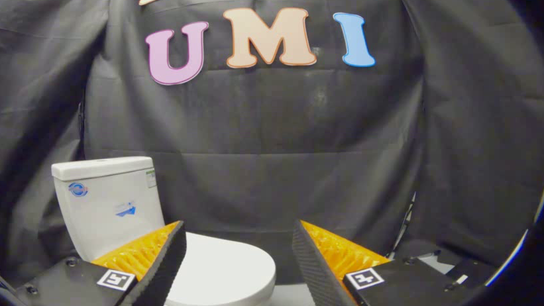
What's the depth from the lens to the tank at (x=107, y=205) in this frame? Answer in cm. 46.2 centimeters
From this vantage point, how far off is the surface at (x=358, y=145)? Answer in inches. 32.1 inches
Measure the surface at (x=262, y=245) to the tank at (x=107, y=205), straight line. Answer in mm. 618 millimeters
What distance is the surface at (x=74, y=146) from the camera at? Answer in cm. 64.9 centimeters
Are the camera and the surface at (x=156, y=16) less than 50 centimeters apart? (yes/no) no
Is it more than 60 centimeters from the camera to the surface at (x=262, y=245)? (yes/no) yes
